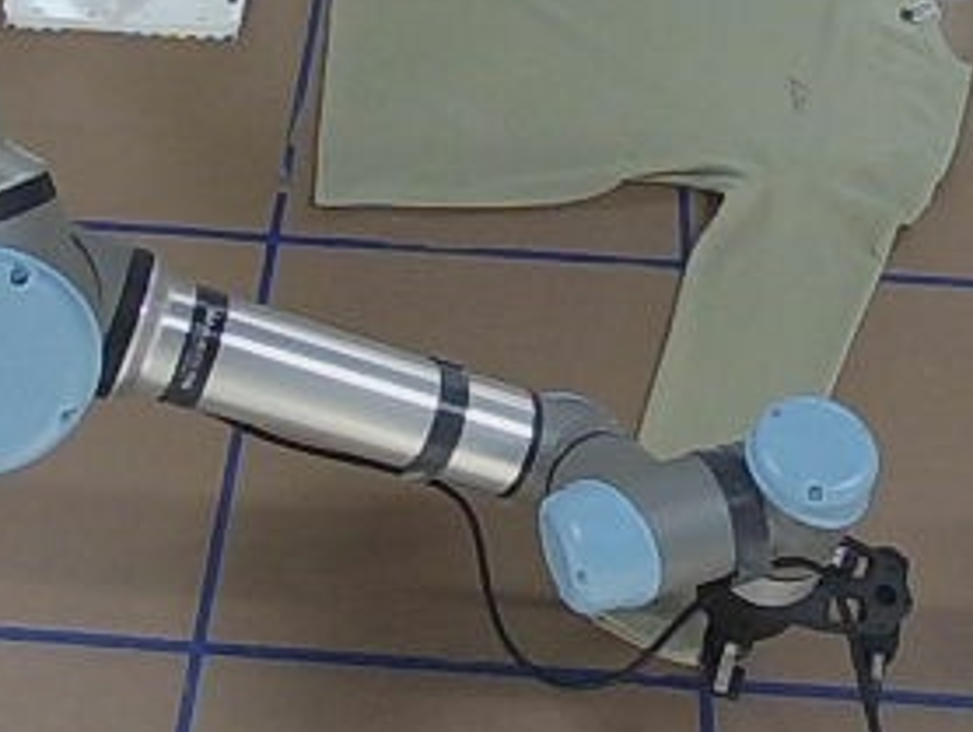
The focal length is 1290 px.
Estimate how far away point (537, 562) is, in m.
1.062
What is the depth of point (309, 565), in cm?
105.8
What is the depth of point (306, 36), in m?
1.408
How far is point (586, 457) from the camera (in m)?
0.807
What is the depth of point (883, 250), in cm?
123.9
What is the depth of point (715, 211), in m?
1.256
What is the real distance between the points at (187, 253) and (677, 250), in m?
0.473
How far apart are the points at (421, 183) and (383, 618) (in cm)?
44.7
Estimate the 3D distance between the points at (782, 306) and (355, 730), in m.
0.547
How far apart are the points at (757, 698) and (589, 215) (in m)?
0.483
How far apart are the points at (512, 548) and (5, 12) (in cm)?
82.3
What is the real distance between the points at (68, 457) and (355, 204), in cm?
36.2
